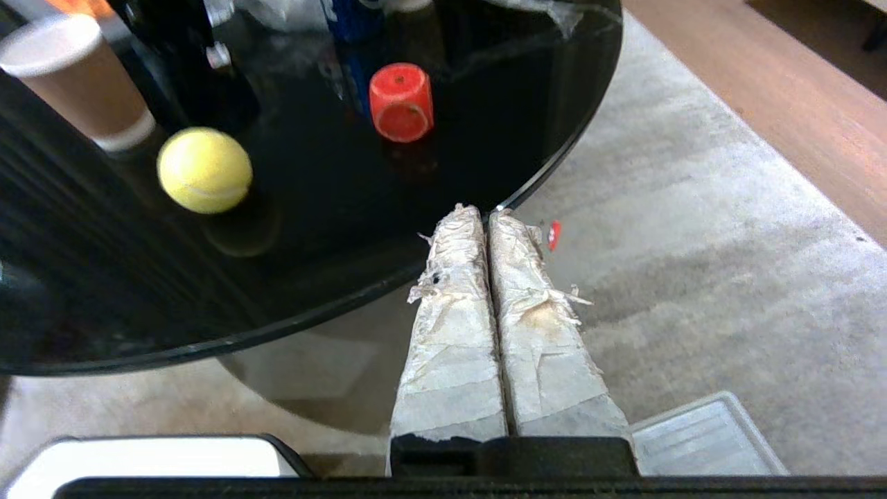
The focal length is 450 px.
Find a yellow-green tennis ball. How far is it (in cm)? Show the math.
Position in the image: (204, 168)
Edge pixels: (185, 207), (222, 133)
Span in pixels = sqrt((222 - 185)^2 + (207 - 133)^2) = 83 px
Real span ≈ 6.4 cm
Depth = focal length * real span / span in pixels = 450 * 6.4 / 83 = 34.7 cm
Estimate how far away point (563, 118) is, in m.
0.407
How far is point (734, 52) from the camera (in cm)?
111.0
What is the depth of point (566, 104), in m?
0.416
